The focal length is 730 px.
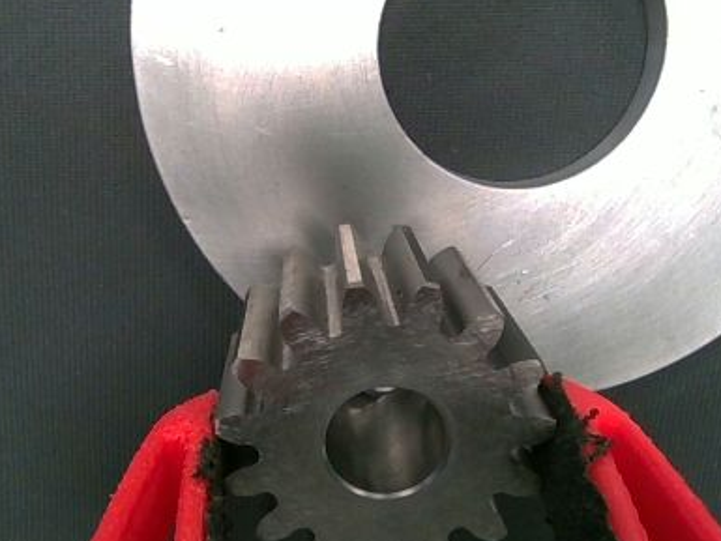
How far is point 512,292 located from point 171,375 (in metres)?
0.069

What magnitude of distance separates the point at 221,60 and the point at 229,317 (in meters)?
0.049

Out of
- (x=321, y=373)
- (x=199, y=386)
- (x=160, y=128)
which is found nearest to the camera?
(x=321, y=373)

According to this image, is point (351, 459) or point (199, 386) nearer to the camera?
point (351, 459)

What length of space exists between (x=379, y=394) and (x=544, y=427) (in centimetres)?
2.2

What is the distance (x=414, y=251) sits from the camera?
0.306ft

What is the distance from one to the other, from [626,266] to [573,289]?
10mm

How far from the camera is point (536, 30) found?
0.427ft

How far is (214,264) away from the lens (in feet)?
0.430

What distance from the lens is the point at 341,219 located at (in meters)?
0.131

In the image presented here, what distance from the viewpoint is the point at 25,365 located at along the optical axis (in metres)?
0.142

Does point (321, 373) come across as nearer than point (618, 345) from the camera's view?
Yes

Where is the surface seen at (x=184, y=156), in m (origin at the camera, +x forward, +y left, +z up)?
(0.125, 0.031, 0.020)

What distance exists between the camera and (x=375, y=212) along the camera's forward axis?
13.1cm

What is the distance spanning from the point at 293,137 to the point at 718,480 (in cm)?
11.8

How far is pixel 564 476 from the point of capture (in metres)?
0.084

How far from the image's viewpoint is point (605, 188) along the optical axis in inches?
5.25

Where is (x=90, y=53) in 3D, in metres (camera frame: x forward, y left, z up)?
(0.126, 0.049, 0.039)

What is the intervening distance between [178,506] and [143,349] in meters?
0.072

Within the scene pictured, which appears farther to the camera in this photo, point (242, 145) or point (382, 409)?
point (242, 145)

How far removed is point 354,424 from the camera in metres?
0.095

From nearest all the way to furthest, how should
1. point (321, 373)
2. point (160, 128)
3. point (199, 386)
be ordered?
point (321, 373)
point (160, 128)
point (199, 386)

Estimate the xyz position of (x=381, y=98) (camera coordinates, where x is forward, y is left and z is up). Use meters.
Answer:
(0.126, -0.003, 0.030)
